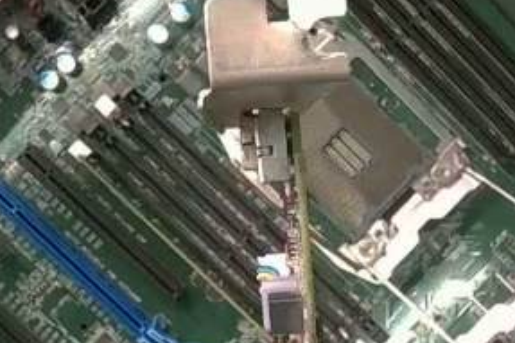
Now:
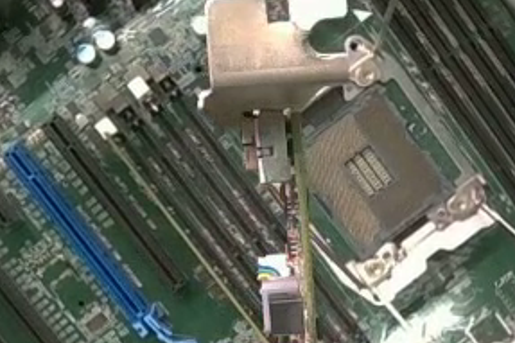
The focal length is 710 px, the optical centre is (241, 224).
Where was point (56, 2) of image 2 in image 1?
[12, 34]
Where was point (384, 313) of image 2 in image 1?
[385, 291]
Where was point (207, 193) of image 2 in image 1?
[190, 199]
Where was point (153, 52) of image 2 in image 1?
[116, 68]
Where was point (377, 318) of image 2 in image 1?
[379, 297]
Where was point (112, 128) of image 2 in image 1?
[85, 150]
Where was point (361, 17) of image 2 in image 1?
hidden
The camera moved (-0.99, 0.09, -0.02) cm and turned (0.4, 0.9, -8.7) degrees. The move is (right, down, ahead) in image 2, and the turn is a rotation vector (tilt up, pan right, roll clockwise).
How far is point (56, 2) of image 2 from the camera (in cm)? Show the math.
In image 1: (12, 34)
Lens distortion: small
Without the rotation = (12, 34) rotated by (-0.4, -0.9, 8.7) degrees = (31, 5)
Disparity in x = 31 - 56 = -25 px
Pixels from centre = 31 - 241 = -210 px
Depth = (focal length * move right - pixels from centre * move ahead) / disparity = (710 * (-0.99) - (-210) * (-0.02)) / (-25) = (-702.9 - 4.2) / (-25) = -707.1 / (-25) = 28.3 cm
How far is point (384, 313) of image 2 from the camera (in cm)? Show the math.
In image 1: (385, 291)
Lens distortion: small
Without the rotation = (385, 291) rotated by (-0.4, -0.9, 8.7) degrees = (361, 316)
Disparity in x = 361 - 384 = -23 px
Pixels from centre = 361 - 241 = 120 px
Depth = (focal length * move right - pixels from centre * move ahead) / disparity = (710 * (-0.99) - 120 * (-0.02)) / (-23) = (-702.9 - (-2.4)) / (-23) = -700.5 / (-23) = 30.5 cm
